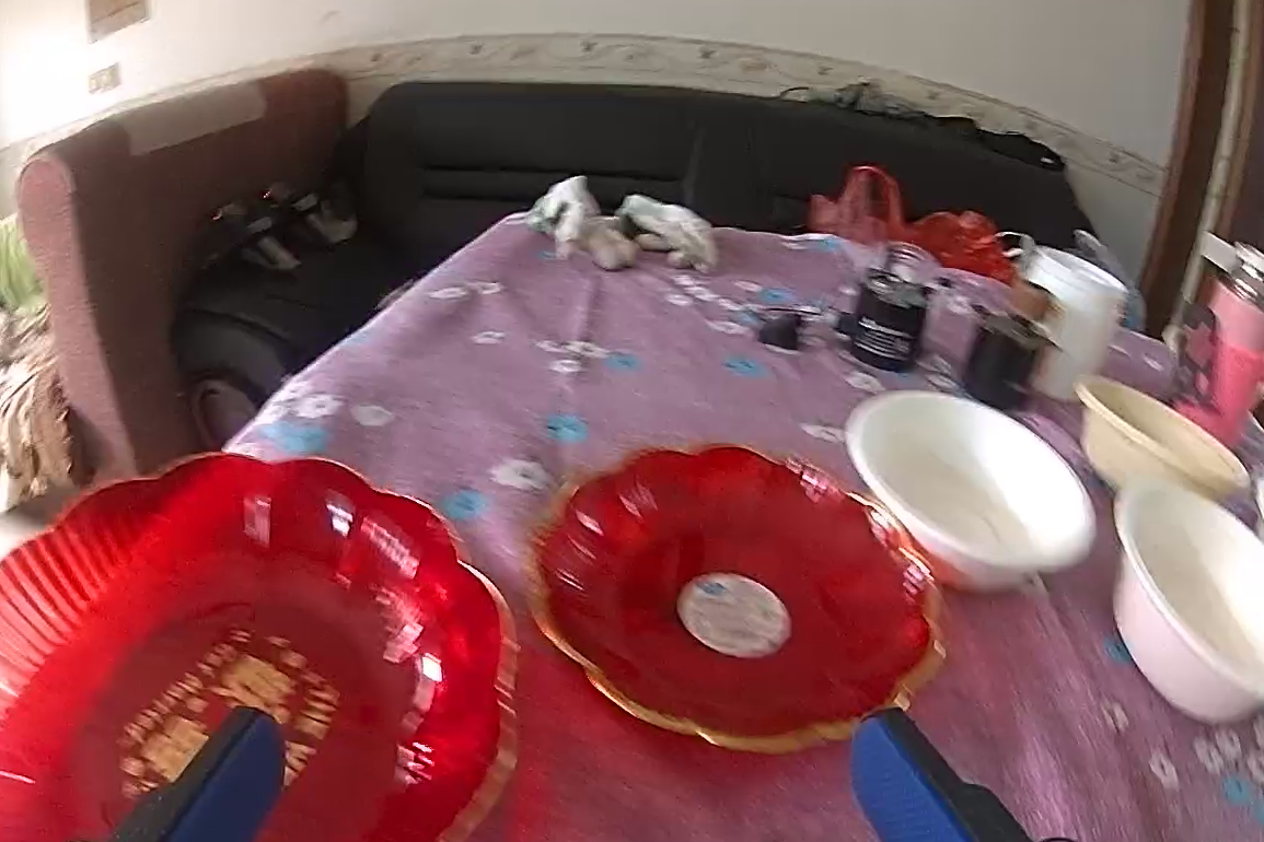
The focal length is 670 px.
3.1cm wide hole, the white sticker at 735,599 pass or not no
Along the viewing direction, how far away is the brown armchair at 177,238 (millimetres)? approximately 1091mm
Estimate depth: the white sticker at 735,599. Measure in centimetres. approximately 27.5cm
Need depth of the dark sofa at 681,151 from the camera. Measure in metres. approximately 1.339m
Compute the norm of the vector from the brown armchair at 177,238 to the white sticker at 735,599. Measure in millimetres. approximately 1313mm
